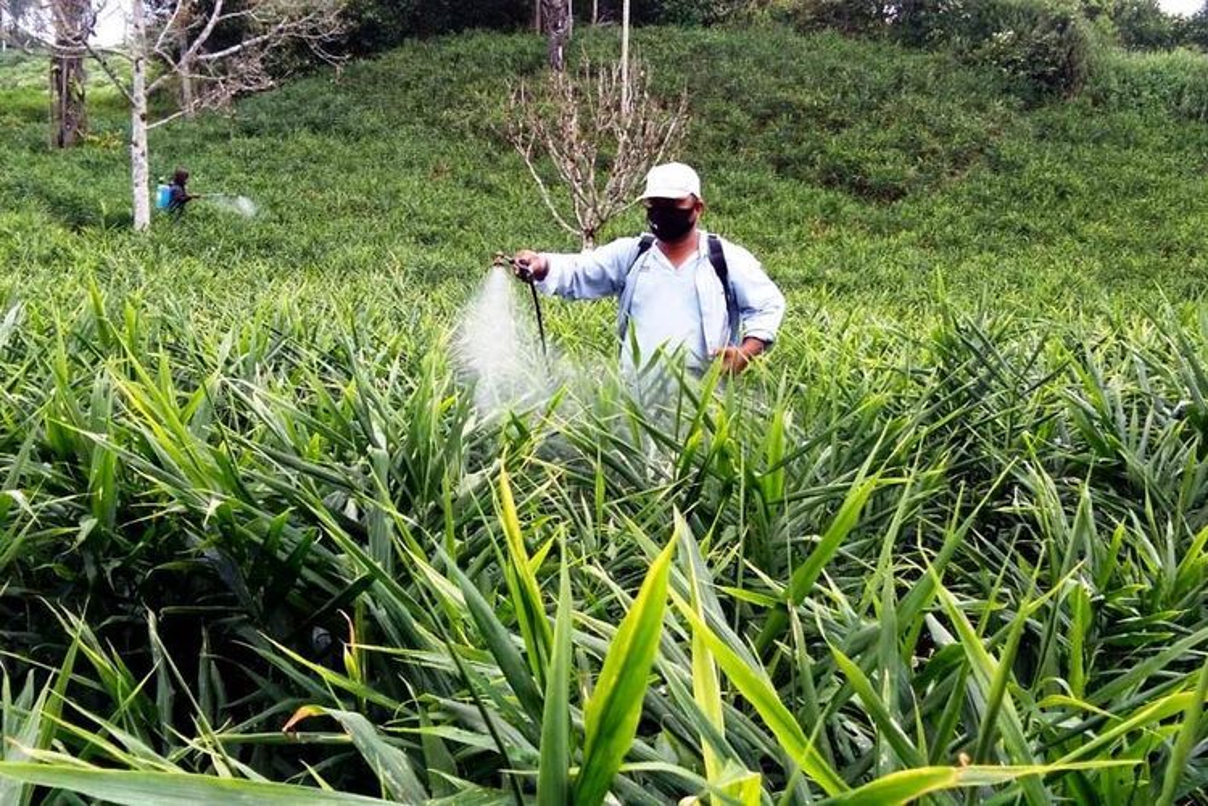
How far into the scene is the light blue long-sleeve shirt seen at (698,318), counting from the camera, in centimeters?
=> 411.1 cm.
